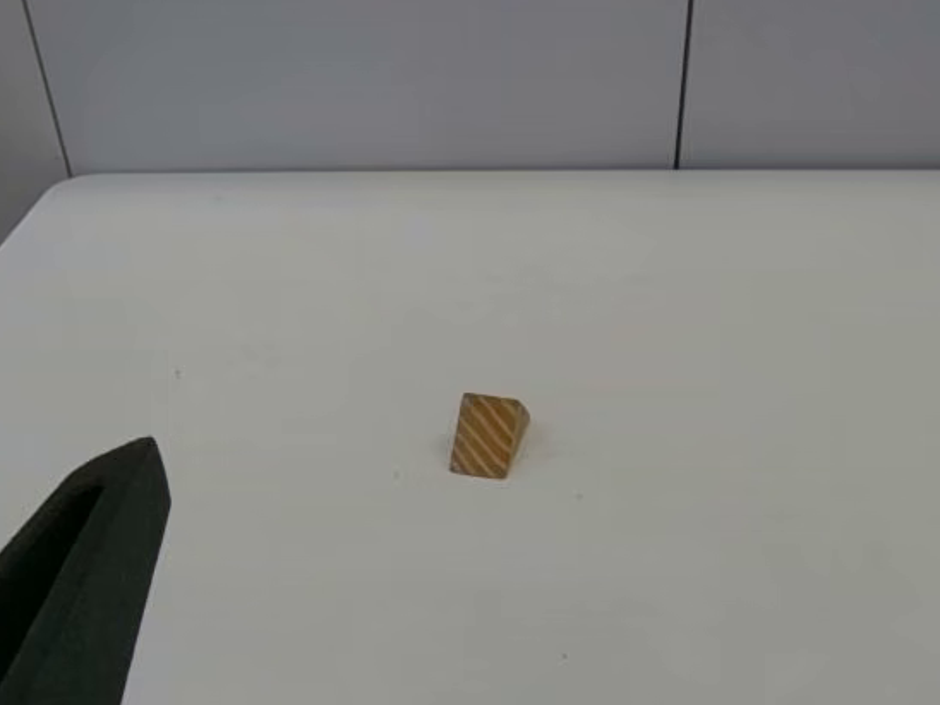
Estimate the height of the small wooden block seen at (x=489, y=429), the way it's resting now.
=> 2.1cm
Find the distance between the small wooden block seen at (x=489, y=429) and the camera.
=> 46.5cm
